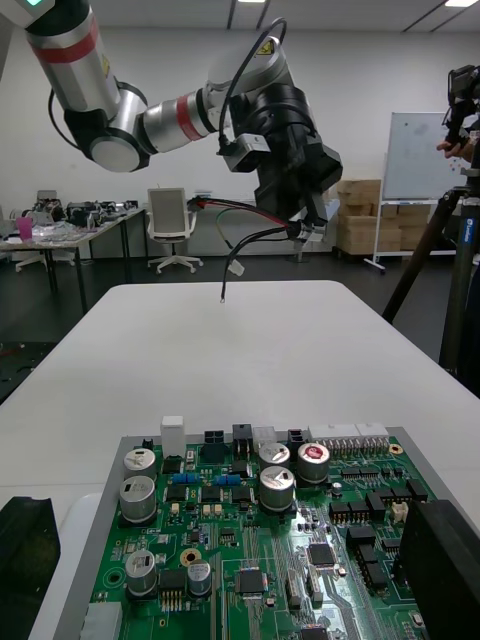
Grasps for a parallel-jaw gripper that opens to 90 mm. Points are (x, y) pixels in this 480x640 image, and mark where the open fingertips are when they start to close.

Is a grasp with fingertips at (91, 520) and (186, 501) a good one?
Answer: Yes

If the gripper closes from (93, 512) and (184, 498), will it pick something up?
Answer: Yes

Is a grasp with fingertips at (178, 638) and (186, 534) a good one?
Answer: Yes

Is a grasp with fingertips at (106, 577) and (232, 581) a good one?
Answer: Yes

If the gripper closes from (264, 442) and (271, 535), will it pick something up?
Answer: Yes

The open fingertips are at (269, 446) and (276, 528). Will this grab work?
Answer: Yes

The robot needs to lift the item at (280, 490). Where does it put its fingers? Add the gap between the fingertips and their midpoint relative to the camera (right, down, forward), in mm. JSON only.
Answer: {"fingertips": [[248, 453], [300, 521]], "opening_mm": 55, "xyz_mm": [20, 89, 215]}

